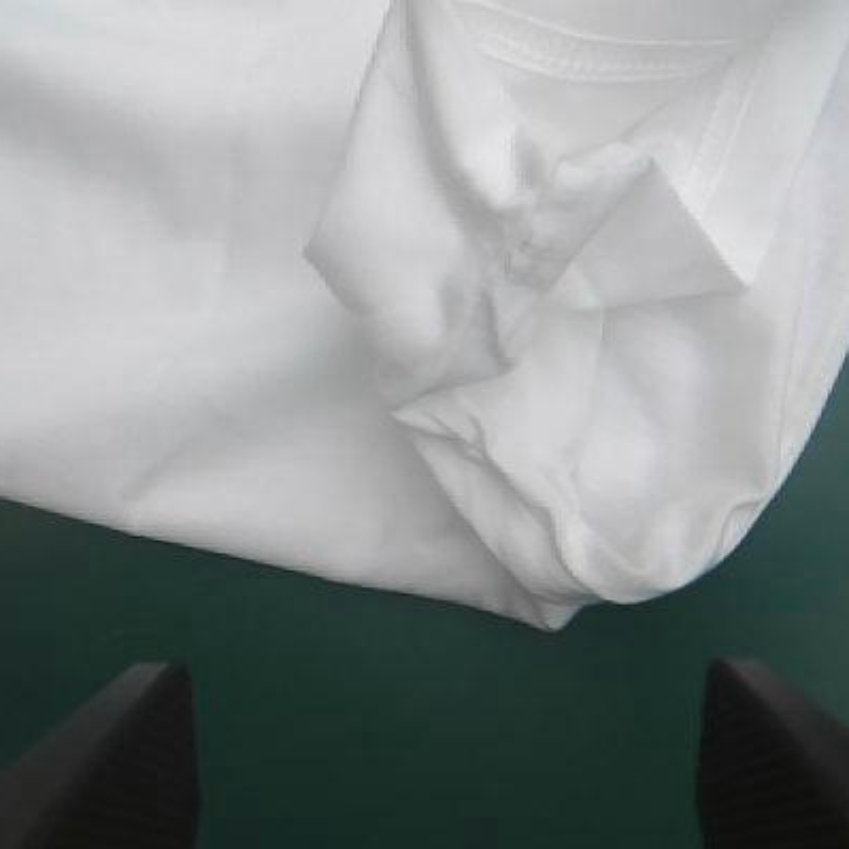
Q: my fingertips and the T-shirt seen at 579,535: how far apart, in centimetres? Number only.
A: 10.1
